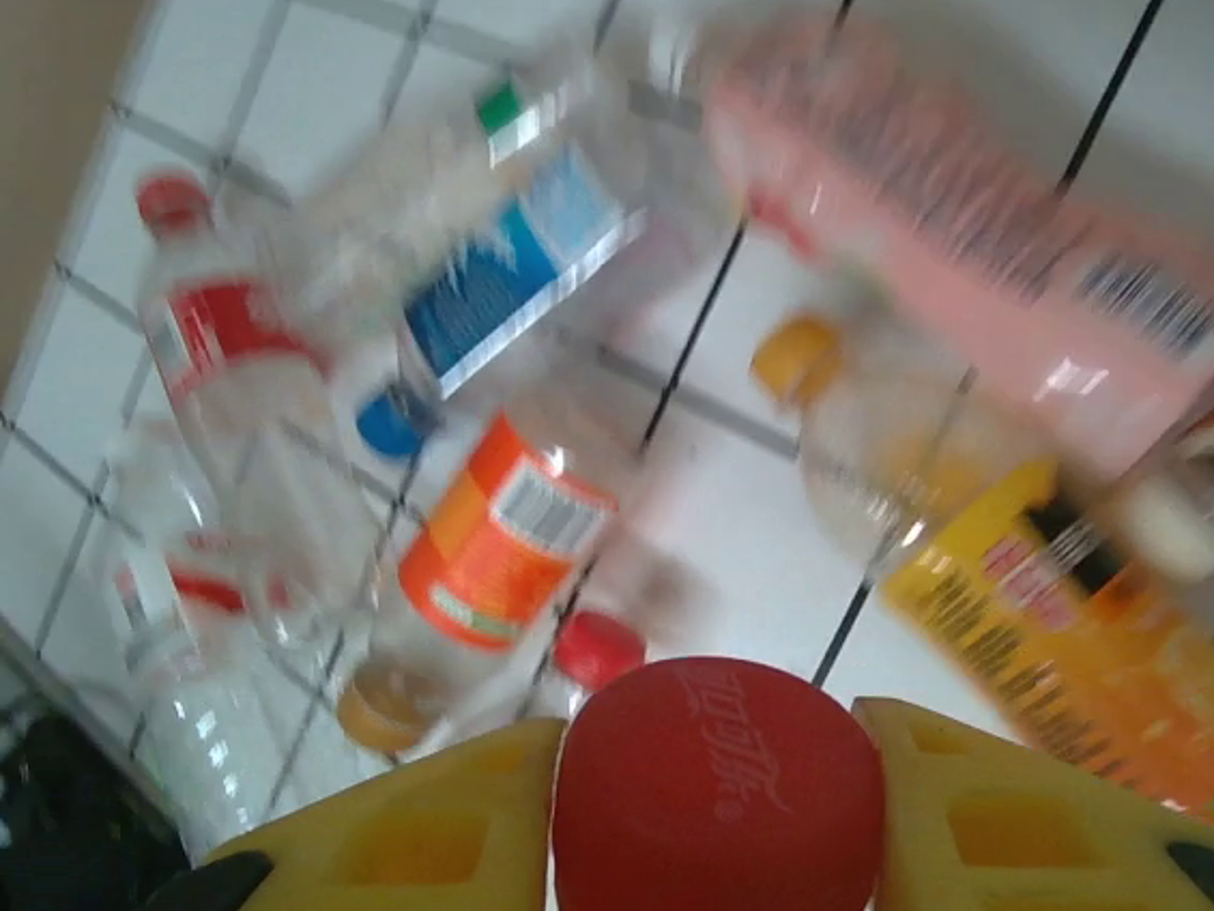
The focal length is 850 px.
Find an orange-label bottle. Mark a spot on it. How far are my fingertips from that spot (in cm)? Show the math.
Where the fingertips would meet: at (705, 758), depth ≈ 9.3 cm
Orange-label bottle: at (512, 527), depth ≈ 28.3 cm
Forward = object depth - fingertip depth = 28.3 - 9.3 = 19.0 cm
Right of the fingertips ≈ -6.0 cm
Down from the fingertips ≈ -0.7 cm
Distance = √(forward² + right² + down²) = √(19.0² + (-6.0)² + (-0.7)²) = 19.9 cm
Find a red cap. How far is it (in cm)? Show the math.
Pixel: (718, 796)
Opposite edges: (555, 804), (882, 804)
Size in pixels = 882 - 555 = 327 px
Real size ≈ 2.9 cm
Depth = focal length · real size / size in pixels = 850 · 2.9 / 327 = 7.5 cm
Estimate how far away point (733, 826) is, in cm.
7.0
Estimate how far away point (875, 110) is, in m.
0.237
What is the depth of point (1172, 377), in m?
0.200
